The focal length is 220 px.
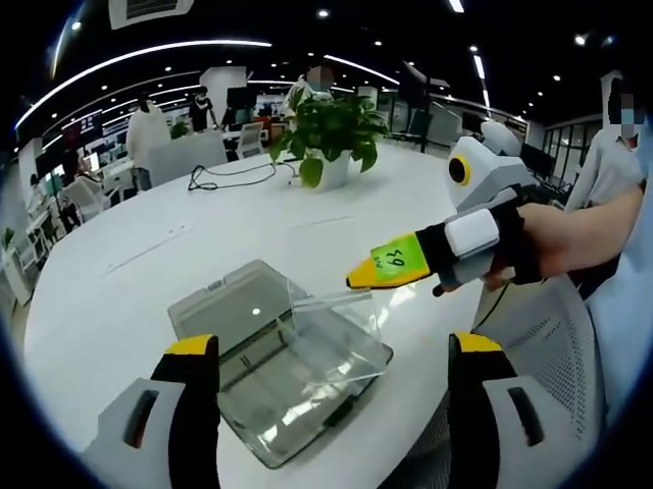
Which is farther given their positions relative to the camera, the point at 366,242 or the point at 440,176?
the point at 440,176

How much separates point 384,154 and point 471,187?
1.260 m

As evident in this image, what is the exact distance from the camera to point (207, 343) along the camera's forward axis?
0.083 metres

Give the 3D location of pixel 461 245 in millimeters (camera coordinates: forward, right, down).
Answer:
(107, 74, 1)

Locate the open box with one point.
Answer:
(337, 380)

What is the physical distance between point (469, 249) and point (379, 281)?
5.7 cm

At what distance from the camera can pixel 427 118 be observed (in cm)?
154.6

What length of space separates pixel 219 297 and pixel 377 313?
215 mm

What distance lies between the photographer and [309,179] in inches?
23.51

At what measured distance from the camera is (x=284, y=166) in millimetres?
895

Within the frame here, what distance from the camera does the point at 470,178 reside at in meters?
0.148

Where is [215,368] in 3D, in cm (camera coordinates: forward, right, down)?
(7.4, -5.2, 5.6)

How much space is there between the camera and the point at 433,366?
20.9 cm

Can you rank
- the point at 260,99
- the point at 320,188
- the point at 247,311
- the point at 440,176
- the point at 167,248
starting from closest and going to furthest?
the point at 247,311 < the point at 167,248 < the point at 320,188 < the point at 440,176 < the point at 260,99

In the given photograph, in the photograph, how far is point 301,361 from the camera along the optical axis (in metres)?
0.217

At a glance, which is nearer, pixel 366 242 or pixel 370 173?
pixel 366 242

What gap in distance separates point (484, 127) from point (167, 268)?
20.11 inches

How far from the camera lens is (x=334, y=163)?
0.611m
